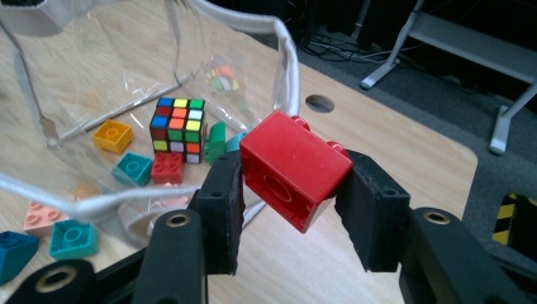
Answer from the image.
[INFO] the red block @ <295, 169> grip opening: 3 cm
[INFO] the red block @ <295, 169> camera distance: 9 cm
